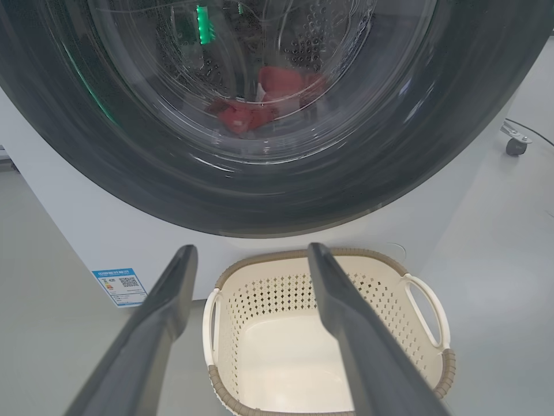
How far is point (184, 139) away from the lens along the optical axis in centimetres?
32.2

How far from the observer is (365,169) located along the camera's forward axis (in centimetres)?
32.7

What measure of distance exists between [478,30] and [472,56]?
0.020 meters

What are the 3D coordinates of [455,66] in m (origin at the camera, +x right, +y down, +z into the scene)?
(0.165, -0.131, 0.277)

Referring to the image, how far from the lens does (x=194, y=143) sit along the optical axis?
0.328m

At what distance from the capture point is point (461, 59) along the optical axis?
273 mm

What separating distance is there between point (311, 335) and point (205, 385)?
0.619ft

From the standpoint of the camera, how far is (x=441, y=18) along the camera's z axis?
0.887ft

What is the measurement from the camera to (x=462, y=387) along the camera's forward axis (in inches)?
19.15

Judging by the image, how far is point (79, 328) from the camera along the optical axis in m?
0.400

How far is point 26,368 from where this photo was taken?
0.341 metres

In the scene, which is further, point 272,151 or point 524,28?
point 272,151

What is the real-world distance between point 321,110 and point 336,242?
208 millimetres

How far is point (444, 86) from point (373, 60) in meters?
0.079

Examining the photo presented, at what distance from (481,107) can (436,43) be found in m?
0.074

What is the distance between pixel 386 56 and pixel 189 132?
0.752ft

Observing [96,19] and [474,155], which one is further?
[474,155]

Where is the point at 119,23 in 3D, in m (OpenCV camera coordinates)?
(-0.151, -0.177, 0.258)

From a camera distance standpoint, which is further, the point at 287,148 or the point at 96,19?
the point at 287,148

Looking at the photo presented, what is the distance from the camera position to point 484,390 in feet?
1.616

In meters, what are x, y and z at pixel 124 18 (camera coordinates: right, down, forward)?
(-0.146, -0.183, 0.259)
